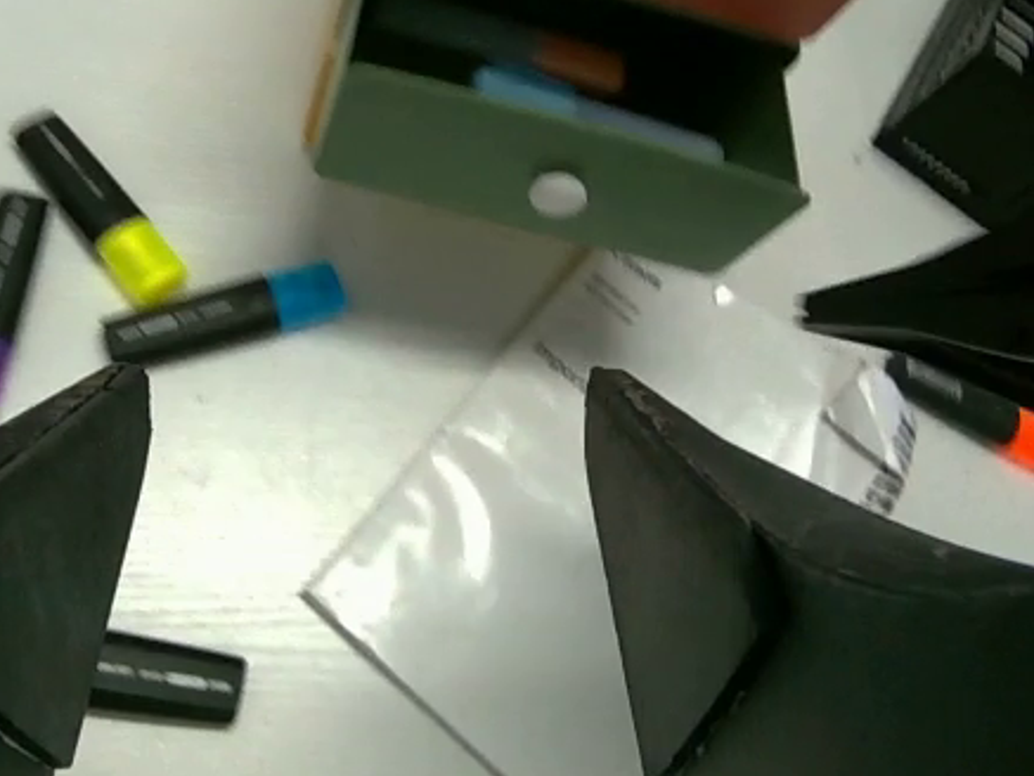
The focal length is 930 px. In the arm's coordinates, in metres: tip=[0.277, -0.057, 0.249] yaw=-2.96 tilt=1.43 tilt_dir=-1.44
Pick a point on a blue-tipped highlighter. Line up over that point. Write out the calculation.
Blue-tipped highlighter: at (306, 296)
Going straight down, the gripper lands at: (191, 641)
Error right in the image ≈ 0.032 m
Error up in the image ≈ 0.145 m
Image right, in the arm's axes = (cos(yaw), sin(yaw)) = (cos(-2.96), sin(-2.96)) = (-0.984, -0.181)
Image up, in the arm's axes = (-sin(yaw), cos(yaw)) = (0.181, -0.984)
Move = error right × image right + error up × image up = 0.032 × (-0.984, -0.181) + 0.145 × (0.181, -0.984) = (-0.005, -0.148) m
Goal = tip + move = (0.277, -0.057) + (-0.005, -0.148) = (0.272, -0.205) m
Distance to move = √((-0.005)² + (-0.148)²) = 0.148 m
Already lined up (within 0.02 m)? 0.148 ≥ 0.02, so no
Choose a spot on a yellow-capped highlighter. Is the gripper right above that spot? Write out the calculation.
Yellow-capped highlighter: at (91, 197)
Going straight down, the gripper lands at: (191, 641)
Error right in the image ≈ -0.067 m
Error up in the image ≈ 0.179 m
Image right, in the arm's axes = (cos(yaw), sin(yaw)) = (cos(-2.96), sin(-2.96)) = (-0.984, -0.181)
Image up, in the arm's axes = (-sin(yaw), cos(yaw)) = (0.181, -0.984)
Move = error right × image right + error up × image up = -0.067 × (-0.984, -0.181) + 0.179 × (0.181, -0.984) = (0.098, -0.164) m
Goal = tip + move = (0.277, -0.057) + (0.098, -0.164) = (0.375, -0.221) m
Distance to move = √(0.098² + (-0.164)²) = 0.191 m
Lined up (within 0.02 m)? 0.191 ≥ 0.02, so no
